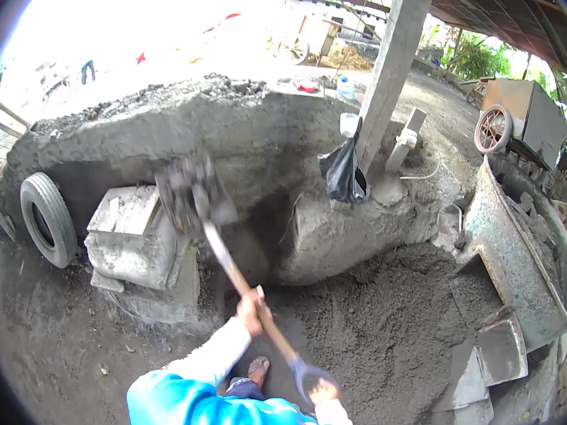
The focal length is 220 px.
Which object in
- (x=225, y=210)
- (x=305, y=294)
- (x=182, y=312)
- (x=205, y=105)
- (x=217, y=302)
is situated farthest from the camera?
(x=305, y=294)

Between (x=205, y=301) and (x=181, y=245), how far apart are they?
16.38 inches

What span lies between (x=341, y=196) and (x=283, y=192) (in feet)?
1.655

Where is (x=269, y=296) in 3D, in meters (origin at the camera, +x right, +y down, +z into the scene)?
(-0.105, 0.581, 1.433)

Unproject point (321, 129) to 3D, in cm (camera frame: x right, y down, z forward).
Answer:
(19.3, -43.3, 106.2)

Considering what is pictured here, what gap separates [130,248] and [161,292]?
10.02 inches

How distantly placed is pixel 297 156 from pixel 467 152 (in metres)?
1.345

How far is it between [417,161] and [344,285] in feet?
3.097

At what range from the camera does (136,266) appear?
31.57 inches

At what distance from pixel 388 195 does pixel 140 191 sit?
1.339 meters

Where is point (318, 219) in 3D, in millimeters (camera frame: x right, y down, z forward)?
(178, 36, 1108)

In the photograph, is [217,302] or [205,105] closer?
[205,105]

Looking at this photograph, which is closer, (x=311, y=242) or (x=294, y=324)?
(x=311, y=242)

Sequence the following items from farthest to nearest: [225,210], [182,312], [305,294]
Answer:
[305,294]
[182,312]
[225,210]

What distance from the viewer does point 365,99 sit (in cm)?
68.6

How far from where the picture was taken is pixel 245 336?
19.49 inches

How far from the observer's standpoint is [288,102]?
3.014ft

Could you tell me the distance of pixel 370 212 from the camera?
114.9 centimetres

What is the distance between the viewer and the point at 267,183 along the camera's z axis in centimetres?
129.5

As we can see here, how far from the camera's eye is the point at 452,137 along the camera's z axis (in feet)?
4.311

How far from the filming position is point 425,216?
1149mm

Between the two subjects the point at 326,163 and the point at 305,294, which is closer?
the point at 326,163

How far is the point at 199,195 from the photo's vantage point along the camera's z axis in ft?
2.255
